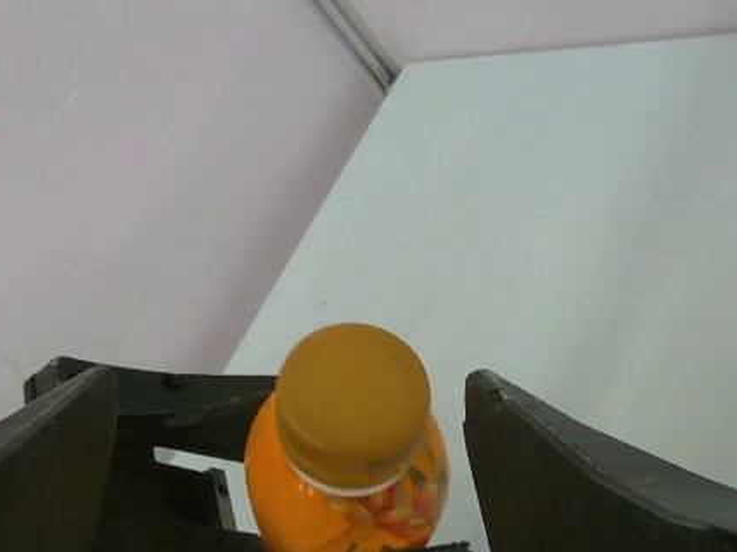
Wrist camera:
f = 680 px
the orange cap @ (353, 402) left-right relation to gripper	right
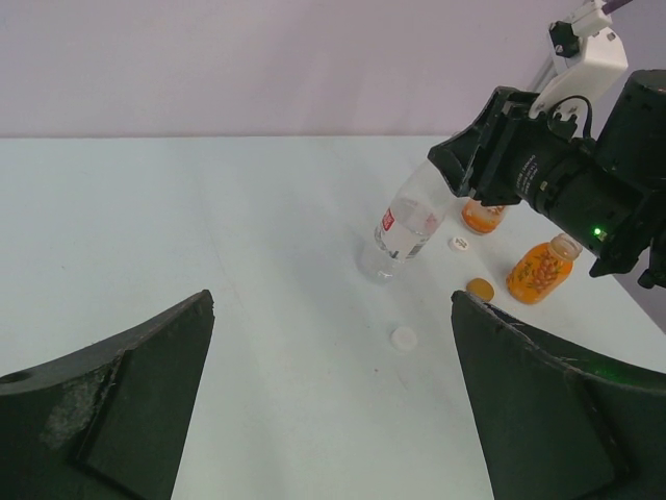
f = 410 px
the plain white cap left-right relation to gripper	right
